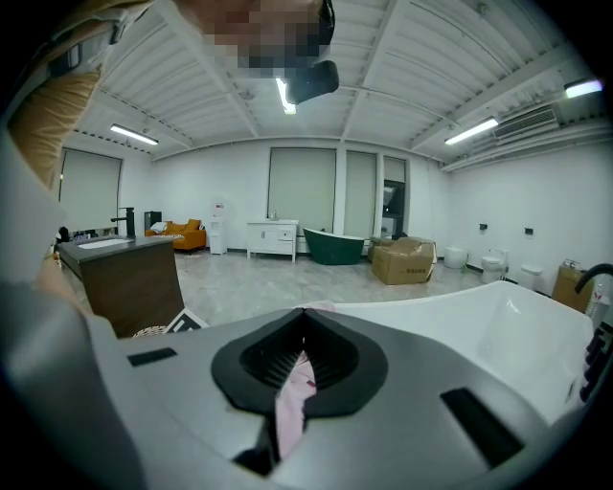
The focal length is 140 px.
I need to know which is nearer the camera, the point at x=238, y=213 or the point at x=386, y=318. point at x=386, y=318
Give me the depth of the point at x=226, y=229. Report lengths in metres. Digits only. 3.22
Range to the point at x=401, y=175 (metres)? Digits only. 3.08
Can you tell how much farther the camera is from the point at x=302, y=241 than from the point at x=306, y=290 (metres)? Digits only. 1.52
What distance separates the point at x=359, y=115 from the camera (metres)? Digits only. 2.08
